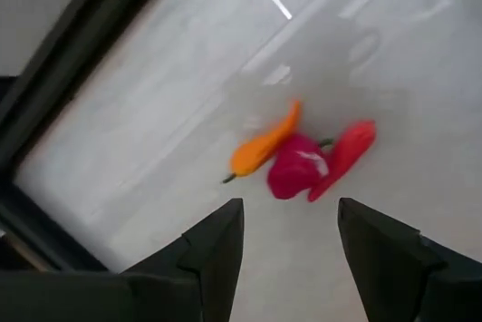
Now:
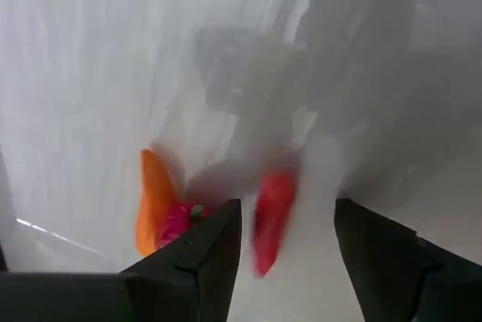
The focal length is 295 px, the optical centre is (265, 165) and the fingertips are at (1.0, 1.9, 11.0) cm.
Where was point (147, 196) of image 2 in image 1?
[276, 131]
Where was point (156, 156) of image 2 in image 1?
[300, 106]
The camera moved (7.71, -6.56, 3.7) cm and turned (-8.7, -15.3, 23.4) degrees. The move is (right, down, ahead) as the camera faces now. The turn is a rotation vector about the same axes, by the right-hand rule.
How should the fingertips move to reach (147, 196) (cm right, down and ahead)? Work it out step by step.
Same point in image 1: (276, 131)
Lens distortion: small
Corrected for the turn = (276, 131) rotated by (8.7, 15.3, -23.4) degrees = (332, 65)
Parallax in x = 332 - 147 = 185 px
Pixels from centre = 332 - 265 = 67 px
Depth = (focal length * move right - pixels from centre * move ahead) / parallax = (295 * 7.71 - 67 * 3.7) / 185 = (2274.45 - 247.9) / 185 = 2026.55 / 185 = 11.0 cm
Right of the camera = (x - centre x) * depth / focal length = (147 - 265) * 11.0 / 295 = -4.4 cm
Down from the camera = (y - centre y) * depth / focal length = (196 - 165) * 11.0 / 295 = 1.2 cm
Offset = (right, down, depth) - fingertips = (-4.4, 1.2, 11.0) - (1.0, 1.9, 11.0) = (-5.4, -0.7, 0.0) cm
Between the fingers? no
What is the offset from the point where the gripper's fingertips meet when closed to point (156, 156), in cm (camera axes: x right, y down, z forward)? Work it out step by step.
Same point in image 1: (300, 106)
Lens distortion: small
Corrected for the turn = (300, 106) rotated by (8.7, 15.3, -23.4) degrees = (346, 26)
Parallax in x = 346 - 156 = 190 px
Pixels from centre = 346 - 265 = 81 px
Depth = (focal length * move right - pixels from centre * move ahead) / parallax = (295 * 7.71 - 81 * 3.7) / 190 = (2274.45 - 299.7) / 190 = 1974.75 / 190 = 10.4 cm
Right of the camera = (x - centre x) * depth / focal length = (156 - 265) * 10.4 / 295 = -3.8 cm
Down from the camera = (y - centre y) * depth / focal length = (156 - 165) * 10.4 / 295 = -0.3 cm
Offset = (right, down, depth) - fingertips = (-3.8, -0.3, 10.4) - (1.0, 1.9, 11.0) = (-4.8, -2.2, -0.6) cm
Between the fingers? no
